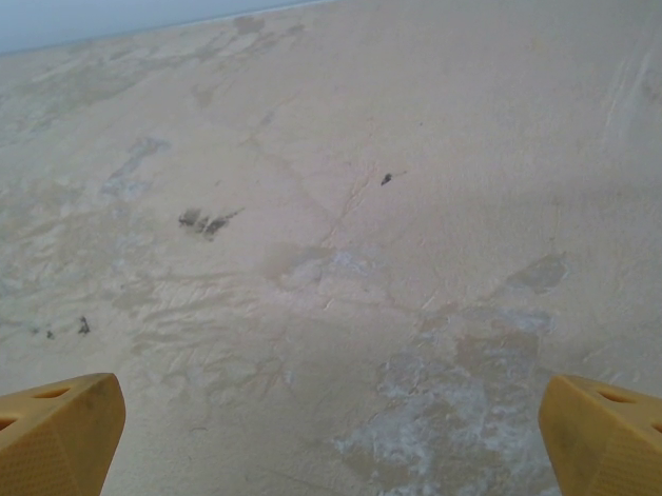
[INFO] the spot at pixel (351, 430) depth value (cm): 14.3
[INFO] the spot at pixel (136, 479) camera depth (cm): 14.4
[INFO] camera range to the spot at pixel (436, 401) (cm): 14.5
